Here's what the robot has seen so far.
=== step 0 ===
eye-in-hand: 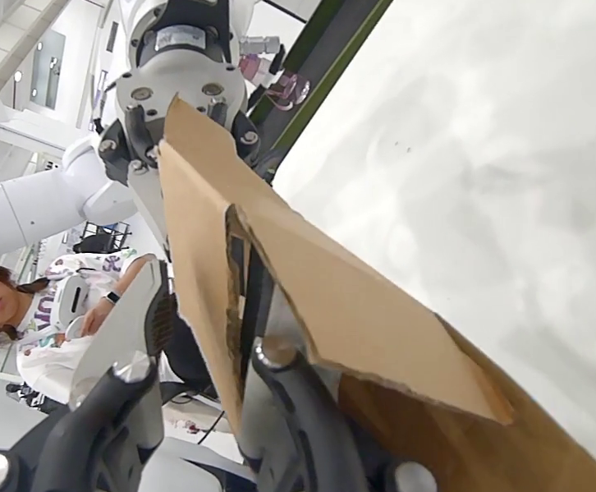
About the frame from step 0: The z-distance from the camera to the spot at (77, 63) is five hundred fourteen centimetres.
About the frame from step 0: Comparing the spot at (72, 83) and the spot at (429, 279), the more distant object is the spot at (72, 83).
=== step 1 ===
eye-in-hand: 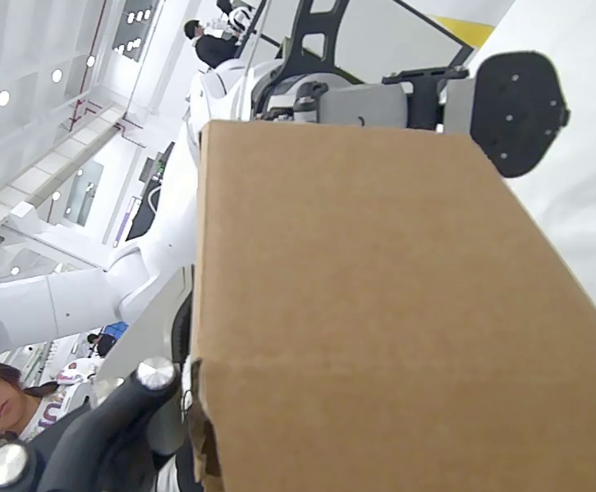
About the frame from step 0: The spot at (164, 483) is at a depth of forty-seven centimetres.
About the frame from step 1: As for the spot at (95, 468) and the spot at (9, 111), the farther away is the spot at (9, 111).
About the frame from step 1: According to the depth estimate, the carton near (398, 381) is seven centimetres from the camera.
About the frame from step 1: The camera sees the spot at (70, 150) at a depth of five hundred ninety-two centimetres.
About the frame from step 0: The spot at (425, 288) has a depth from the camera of thirty-five centimetres.
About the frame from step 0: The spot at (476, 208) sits thirty-two centimetres from the camera.
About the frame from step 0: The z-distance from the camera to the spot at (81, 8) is five hundred seven centimetres.
